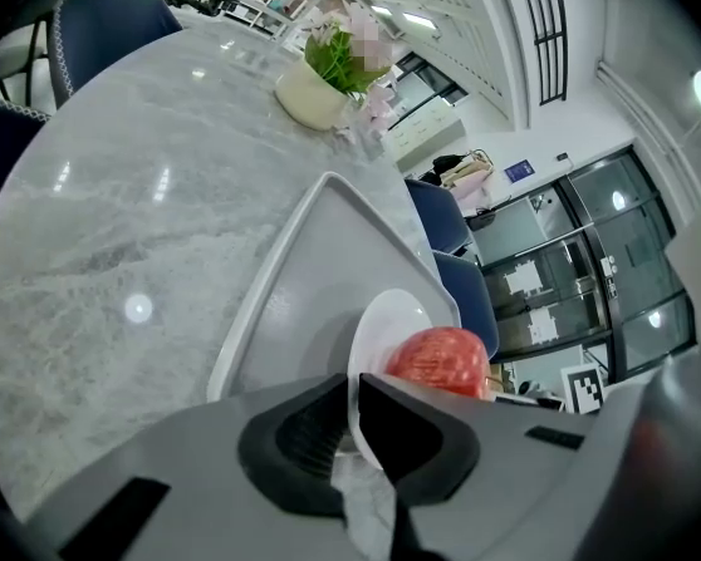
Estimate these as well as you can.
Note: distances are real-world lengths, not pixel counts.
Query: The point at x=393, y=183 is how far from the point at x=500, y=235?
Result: Roughly 10.8 feet
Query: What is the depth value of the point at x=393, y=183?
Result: Roughly 1.5 feet
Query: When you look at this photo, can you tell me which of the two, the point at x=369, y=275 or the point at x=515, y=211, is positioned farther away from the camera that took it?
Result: The point at x=515, y=211
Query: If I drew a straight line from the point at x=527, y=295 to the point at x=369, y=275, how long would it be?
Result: Roughly 11.8 feet
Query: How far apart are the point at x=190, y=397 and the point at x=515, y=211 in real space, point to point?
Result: Roughly 12.7 feet
